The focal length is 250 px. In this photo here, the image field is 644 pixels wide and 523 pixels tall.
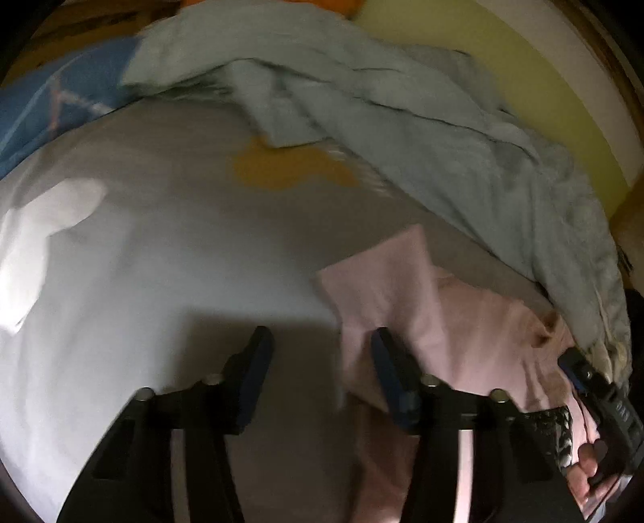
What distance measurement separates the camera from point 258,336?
10.8cm

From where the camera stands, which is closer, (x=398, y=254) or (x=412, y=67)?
(x=398, y=254)

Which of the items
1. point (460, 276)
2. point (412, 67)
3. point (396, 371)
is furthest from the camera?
point (412, 67)

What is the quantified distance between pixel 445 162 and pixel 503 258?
0.544ft

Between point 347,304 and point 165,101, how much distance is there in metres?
0.364

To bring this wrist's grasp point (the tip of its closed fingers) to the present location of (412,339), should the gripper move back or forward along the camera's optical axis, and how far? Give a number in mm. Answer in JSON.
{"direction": "back", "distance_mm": 24}

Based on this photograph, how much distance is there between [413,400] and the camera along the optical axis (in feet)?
0.234

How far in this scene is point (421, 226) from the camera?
261 millimetres

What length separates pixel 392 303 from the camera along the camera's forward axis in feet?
0.373

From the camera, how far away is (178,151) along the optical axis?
0.180m

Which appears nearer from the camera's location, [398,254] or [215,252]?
[398,254]

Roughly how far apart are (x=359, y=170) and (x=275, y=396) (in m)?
0.259

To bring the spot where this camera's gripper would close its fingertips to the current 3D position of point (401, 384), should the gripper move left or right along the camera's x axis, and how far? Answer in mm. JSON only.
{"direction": "right", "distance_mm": 29}

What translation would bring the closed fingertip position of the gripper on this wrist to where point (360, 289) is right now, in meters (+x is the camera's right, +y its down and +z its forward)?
(0.021, -0.024, -0.005)

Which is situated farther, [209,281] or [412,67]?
[412,67]

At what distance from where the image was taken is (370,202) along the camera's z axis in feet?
0.796

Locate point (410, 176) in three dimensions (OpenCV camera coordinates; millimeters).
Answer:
(115, -118, 287)

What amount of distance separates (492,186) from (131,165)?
0.420 meters

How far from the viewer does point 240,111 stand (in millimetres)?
270

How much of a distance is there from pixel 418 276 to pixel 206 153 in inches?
7.99

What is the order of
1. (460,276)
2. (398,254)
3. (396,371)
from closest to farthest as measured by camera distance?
(396,371) < (398,254) < (460,276)

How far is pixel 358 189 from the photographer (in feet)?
0.814

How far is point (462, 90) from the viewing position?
0.933ft

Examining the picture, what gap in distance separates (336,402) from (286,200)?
14.9 centimetres

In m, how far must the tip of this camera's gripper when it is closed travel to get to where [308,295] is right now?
0.025

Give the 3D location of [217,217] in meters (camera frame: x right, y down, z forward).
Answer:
(-0.069, -0.034, 0.153)

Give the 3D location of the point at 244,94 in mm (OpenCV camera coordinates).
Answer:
(-86, -196, 217)
